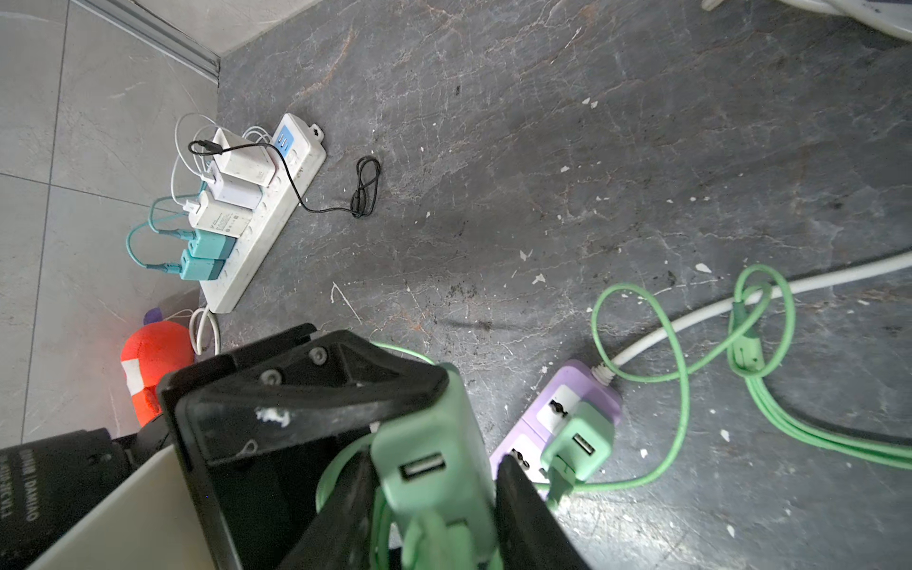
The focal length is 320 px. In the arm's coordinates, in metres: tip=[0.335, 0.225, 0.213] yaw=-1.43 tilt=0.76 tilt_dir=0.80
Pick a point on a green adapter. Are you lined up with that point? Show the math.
Green adapter: pixel (580, 447)
Spot straight below the gripper: (434, 466)
Error right in the image ≈ 0.025 m
Error up in the image ≈ -0.029 m (measured parallel to the ground, though from here the point appears above the landing spot)
Image right, in the arm's axes = (cos(yaw), sin(yaw)) = (cos(-1.43), sin(-1.43)) = (0.140, -0.990)
Image up, in the arm's axes = (-sin(yaw), cos(yaw)) = (0.990, 0.140)
Move = error right * image right + error up * image up = 0.025 * (0.140, -0.990) + (-0.029) * (0.990, 0.140) = (-0.025, -0.029) m
New position = tip + move = (0.335, 0.225) + (-0.025, -0.029) = (0.310, 0.196) m
Length of the move = sqrt((-0.025)^2 + (-0.029)^2) = 0.038 m
Lined up (within 0.02 m)? 0.038 >= 0.02, so no
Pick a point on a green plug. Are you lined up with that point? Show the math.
Green plug: pixel (429, 469)
Spot straight below the gripper: (434, 466)
Error right in the image ≈ 0.005 m
Error up in the image ≈ 0.004 m
Image right, in the arm's axes = (cos(yaw), sin(yaw)) = (cos(-1.43), sin(-1.43)) = (0.140, -0.990)
Image up, in the arm's axes = (-sin(yaw), cos(yaw)) = (0.990, 0.140)
Move = error right * image right + error up * image up = 0.005 * (0.140, -0.990) + 0.004 * (0.990, 0.140) = (0.005, -0.004) m
New position = tip + move = (0.335, 0.225) + (0.005, -0.004) = (0.340, 0.221) m
Length of the move = sqrt(0.005^2 + (-0.004)^2) = 0.006 m
Lined up (within 0.02 m)? 0.006 < 0.02, so yes
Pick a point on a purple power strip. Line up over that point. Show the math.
Purple power strip: pixel (582, 375)
Spot straight below the gripper: (434, 466)
Error right in the image ≈ 0.024 m
Error up in the image ≈ 0.004 m
Image right, in the arm's axes = (cos(yaw), sin(yaw)) = (cos(-1.43), sin(-1.43)) = (0.140, -0.990)
Image up, in the arm's axes = (-sin(yaw), cos(yaw)) = (0.990, 0.140)
Move = error right * image right + error up * image up = 0.024 * (0.140, -0.990) + 0.004 * (0.990, 0.140) = (0.007, -0.023) m
New position = tip + move = (0.335, 0.225) + (0.007, -0.023) = (0.342, 0.202) m
Length of the move = sqrt(0.007^2 + (-0.023)^2) = 0.024 m
Already lined up (within 0.02 m)? 0.024 >= 0.02, so no
